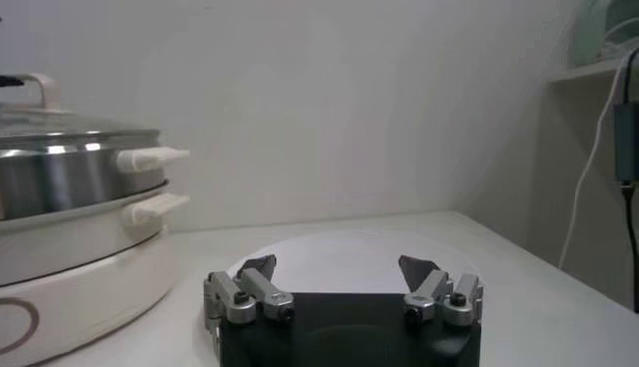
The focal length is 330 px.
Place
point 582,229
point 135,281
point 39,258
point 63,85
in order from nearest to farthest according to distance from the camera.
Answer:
point 39,258, point 135,281, point 63,85, point 582,229

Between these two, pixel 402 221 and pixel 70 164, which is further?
pixel 402 221

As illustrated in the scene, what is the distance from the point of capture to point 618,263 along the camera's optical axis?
75.5 centimetres

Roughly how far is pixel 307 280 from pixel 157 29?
60.2 centimetres

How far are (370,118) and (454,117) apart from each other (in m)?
0.19

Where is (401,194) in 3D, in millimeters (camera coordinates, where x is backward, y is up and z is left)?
(-772, -12, -187)

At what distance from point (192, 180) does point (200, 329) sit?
438 millimetres

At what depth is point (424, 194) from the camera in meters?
0.78

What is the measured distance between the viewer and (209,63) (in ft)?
2.27

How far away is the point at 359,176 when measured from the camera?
2.481ft

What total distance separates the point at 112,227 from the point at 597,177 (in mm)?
974

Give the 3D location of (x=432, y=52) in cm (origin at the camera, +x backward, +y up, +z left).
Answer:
(-71.2, 29.9, -24.1)

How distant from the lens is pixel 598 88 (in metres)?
0.76

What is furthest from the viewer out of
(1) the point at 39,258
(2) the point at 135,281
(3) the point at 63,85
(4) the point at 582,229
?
(4) the point at 582,229

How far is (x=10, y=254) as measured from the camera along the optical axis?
29.6 cm

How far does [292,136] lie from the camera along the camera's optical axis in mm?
730

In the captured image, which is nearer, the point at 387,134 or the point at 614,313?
the point at 614,313

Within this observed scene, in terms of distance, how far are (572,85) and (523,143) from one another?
0.544 ft

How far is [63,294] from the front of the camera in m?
0.32

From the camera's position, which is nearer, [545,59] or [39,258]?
[39,258]

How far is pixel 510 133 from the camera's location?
762 mm

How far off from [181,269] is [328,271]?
0.25 metres

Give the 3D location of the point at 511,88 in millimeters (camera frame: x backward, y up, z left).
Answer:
(-741, 231, -431)
